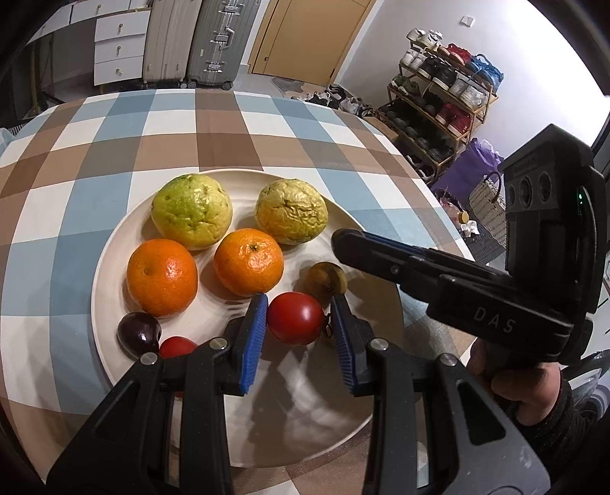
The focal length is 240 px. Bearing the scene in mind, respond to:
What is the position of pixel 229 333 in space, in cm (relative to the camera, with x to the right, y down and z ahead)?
(-2.8, 3.8, 8.6)

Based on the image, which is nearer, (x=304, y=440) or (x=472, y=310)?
(x=472, y=310)

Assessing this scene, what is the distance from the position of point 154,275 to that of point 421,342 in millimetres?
207

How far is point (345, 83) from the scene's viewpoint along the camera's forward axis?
6.942 feet

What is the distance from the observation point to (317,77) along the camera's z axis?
81.58 inches

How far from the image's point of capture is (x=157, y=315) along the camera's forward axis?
0.099m

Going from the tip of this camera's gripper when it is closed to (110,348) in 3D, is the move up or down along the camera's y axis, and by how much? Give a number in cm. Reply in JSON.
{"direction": "down", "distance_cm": 2.0}

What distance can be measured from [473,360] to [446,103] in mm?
1580

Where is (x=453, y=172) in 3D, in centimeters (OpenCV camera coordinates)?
(91.9, -39.5, 113.9)

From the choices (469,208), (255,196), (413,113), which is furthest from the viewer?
(413,113)

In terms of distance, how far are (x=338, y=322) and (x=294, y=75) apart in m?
2.512

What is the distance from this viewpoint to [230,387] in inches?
2.45

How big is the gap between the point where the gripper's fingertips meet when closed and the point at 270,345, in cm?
3.4

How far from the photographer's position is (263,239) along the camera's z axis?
13.4cm

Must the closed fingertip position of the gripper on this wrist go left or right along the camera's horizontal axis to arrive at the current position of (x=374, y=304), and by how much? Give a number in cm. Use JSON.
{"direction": "right", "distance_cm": 5.7}

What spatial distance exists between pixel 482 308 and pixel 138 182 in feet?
0.802

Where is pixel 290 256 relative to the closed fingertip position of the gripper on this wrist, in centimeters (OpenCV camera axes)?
(-0.6, -2.2, 4.2)

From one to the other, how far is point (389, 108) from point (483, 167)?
0.907 meters

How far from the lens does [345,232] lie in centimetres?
13.9

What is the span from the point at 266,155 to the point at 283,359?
0.203 metres

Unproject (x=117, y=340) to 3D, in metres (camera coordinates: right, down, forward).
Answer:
(-0.095, 0.053, 0.086)

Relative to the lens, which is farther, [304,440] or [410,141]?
[410,141]

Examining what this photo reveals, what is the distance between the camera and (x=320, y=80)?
6.937 feet

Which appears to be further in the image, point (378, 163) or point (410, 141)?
point (410, 141)

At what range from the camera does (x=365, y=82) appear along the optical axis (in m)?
1.894

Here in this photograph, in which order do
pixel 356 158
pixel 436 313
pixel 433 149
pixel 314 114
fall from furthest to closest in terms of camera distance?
pixel 433 149 → pixel 314 114 → pixel 356 158 → pixel 436 313

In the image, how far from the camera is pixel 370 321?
0.526 feet
